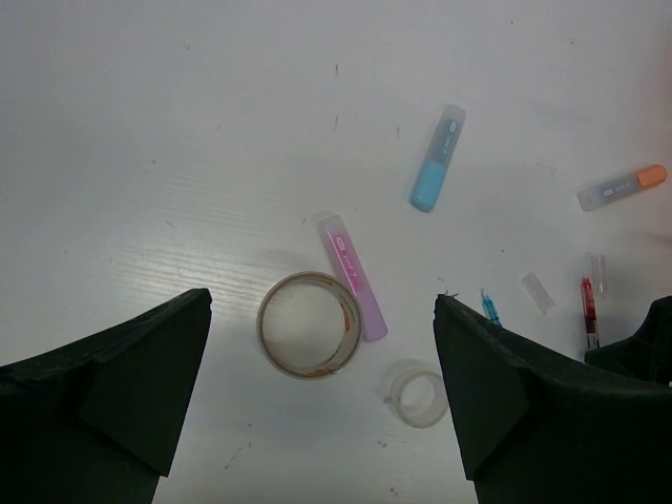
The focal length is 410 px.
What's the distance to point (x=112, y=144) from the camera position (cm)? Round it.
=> 35 cm
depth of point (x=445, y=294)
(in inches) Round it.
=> 16 in
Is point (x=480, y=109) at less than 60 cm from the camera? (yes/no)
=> yes
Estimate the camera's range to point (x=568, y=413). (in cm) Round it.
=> 6 cm
